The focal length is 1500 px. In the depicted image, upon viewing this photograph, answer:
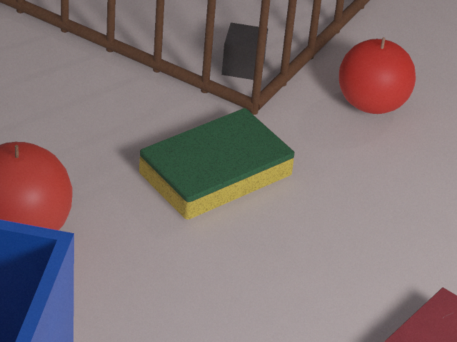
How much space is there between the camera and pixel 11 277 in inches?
36.48

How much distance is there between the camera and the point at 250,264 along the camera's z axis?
1.138m

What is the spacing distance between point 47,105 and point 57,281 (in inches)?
16.09

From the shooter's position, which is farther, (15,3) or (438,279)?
(15,3)

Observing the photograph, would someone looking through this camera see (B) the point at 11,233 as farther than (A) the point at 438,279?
No

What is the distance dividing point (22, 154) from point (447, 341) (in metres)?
0.335

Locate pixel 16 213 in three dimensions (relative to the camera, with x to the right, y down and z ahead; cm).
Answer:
(-15.3, 3.1, 108.4)

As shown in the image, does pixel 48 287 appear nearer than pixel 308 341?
Yes

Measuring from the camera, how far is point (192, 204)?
1160 mm

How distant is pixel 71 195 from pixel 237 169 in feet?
0.464

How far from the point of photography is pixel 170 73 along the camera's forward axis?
1.300m

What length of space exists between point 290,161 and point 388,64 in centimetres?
12.4

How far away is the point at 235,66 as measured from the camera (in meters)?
1.307

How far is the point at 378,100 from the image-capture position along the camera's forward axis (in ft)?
4.120

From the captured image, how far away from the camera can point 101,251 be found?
1.137 m

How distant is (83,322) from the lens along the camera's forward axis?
1.080 m

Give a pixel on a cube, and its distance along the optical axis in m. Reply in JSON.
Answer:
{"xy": [240, 50], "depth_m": 1.296}

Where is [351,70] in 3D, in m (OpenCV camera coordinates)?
(0.103, -0.085, 1.258)
